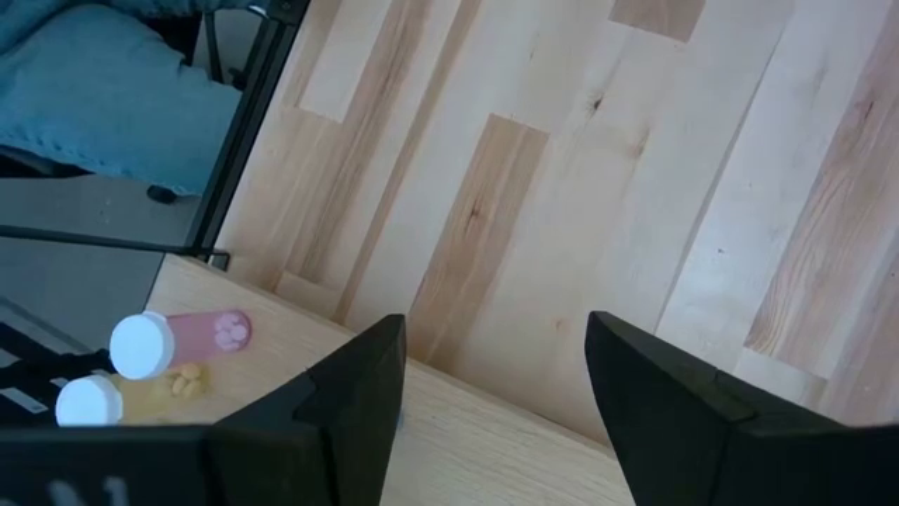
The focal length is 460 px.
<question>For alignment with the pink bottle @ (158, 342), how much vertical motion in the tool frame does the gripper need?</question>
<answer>4.4 cm down.</answer>
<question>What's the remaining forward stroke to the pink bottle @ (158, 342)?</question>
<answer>6.8 cm.</answer>
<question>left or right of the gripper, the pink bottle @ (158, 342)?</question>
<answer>Left.</answer>
